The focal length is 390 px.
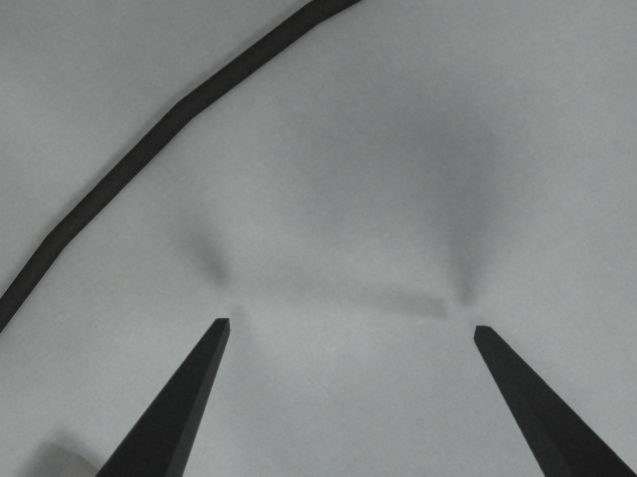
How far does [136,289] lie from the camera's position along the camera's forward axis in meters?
0.122

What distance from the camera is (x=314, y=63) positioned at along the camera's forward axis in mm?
113

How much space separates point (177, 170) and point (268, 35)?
47 mm

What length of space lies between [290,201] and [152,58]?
5.9 cm

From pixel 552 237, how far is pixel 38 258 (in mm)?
155

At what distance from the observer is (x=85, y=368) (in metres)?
0.125

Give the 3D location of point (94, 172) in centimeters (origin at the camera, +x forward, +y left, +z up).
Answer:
(11.9, 7.0, 2.1)

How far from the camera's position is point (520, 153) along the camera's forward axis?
113mm

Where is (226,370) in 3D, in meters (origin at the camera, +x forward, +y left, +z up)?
(0.123, 0.030, -0.042)

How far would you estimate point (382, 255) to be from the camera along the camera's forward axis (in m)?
0.117

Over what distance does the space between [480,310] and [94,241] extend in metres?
0.122

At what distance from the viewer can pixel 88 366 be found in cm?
12.5

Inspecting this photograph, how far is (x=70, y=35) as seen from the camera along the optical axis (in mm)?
115

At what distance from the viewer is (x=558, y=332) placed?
0.117 metres

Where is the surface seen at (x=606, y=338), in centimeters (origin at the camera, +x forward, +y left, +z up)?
(11.7, -8.6, -3.0)

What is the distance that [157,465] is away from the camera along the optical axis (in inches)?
2.58

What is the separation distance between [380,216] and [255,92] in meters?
0.052
